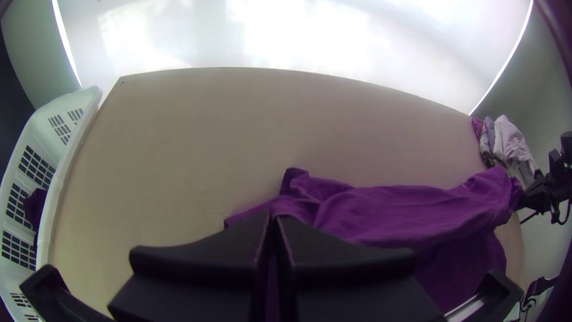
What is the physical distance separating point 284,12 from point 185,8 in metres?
0.282

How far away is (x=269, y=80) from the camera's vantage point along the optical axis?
0.368 m

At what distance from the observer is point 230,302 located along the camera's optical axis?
0.035m

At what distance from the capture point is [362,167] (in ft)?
0.940

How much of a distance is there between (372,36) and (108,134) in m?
0.759

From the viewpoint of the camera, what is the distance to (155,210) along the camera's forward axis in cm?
21.6

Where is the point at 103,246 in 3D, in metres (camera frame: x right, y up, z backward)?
(-0.211, -0.102, -0.177)

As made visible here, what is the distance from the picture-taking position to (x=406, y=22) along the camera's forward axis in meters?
0.460

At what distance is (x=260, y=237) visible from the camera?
68mm

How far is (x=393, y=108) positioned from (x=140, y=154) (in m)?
0.487

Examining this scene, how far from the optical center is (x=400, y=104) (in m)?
0.398

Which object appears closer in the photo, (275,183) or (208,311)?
(208,311)

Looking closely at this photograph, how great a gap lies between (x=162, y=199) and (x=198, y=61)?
51.7 cm

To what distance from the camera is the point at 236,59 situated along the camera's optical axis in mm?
582

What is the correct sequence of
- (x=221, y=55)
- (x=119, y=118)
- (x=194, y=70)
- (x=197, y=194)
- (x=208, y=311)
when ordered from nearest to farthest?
1. (x=208, y=311)
2. (x=197, y=194)
3. (x=119, y=118)
4. (x=194, y=70)
5. (x=221, y=55)

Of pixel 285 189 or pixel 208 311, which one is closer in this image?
pixel 208 311

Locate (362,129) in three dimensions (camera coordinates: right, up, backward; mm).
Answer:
(158, 61, -330)

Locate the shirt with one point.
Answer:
(381, 211)
